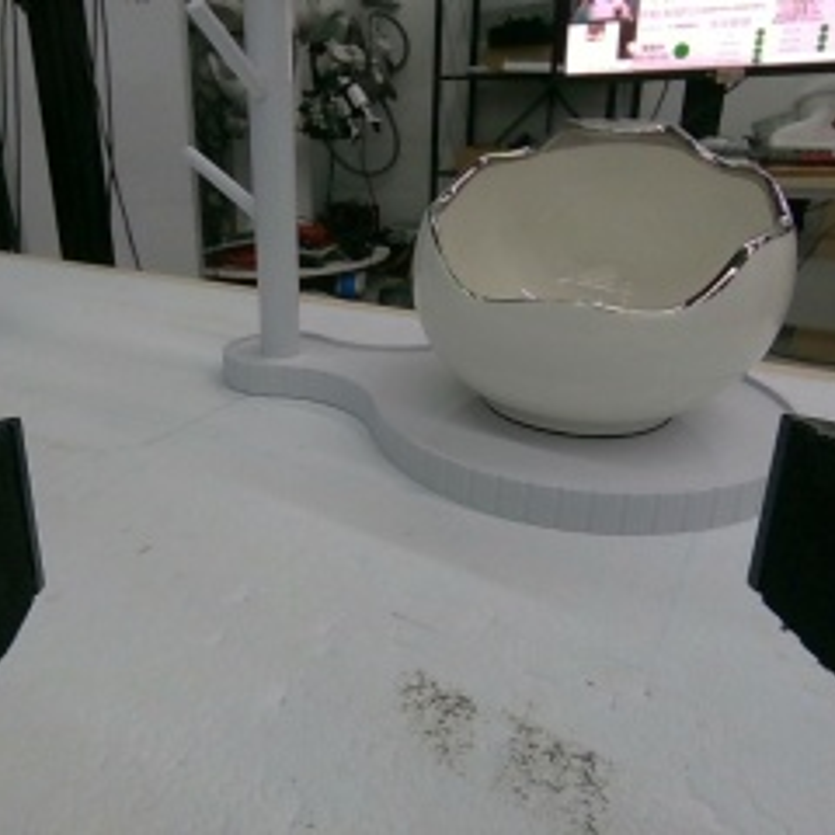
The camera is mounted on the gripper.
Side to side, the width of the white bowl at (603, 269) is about 12.2 centimeters.
